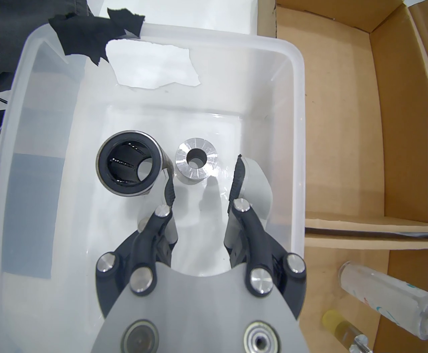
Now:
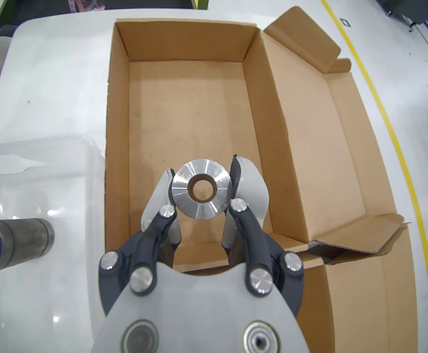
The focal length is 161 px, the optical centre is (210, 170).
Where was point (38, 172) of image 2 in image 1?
[169, 93]
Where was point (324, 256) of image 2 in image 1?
out of view
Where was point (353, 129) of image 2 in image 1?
out of view
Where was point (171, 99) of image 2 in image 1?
[301, 51]
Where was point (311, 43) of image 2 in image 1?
out of view
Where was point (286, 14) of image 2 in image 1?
out of view
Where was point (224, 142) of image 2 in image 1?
[351, 110]
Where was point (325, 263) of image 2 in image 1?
out of view
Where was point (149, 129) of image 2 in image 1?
hidden
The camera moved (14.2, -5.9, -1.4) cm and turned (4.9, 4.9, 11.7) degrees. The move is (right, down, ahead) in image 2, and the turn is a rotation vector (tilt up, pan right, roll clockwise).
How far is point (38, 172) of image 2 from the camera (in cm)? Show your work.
Same point in image 1: (169, 93)
Lens distortion: too large to triangulate
Depth by eye ≈ 18.8 cm
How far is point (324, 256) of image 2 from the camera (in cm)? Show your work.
Same point in image 1: out of view, so can't triangulate
Depth by eye ≈ 17.3 cm
